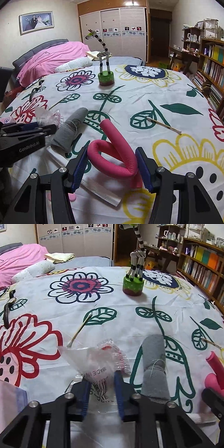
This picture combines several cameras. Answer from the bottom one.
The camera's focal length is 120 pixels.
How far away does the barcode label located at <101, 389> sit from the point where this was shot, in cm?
Along the camera's viewing axis, the barcode label located at <101, 389> is 10.7 centimeters out.
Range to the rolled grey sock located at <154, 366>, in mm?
Looking through the camera, the rolled grey sock located at <154, 366> is about 117 millimeters away.
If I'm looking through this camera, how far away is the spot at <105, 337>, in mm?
Relative to the camera, the spot at <105, 337> sits at a depth of 160 millimeters.
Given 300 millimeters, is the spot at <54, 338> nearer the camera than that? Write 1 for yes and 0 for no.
1
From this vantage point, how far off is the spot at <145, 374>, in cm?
The spot at <145, 374> lies at roughly 11.7 centimeters from the camera.
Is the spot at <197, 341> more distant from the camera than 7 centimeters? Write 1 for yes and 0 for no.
1
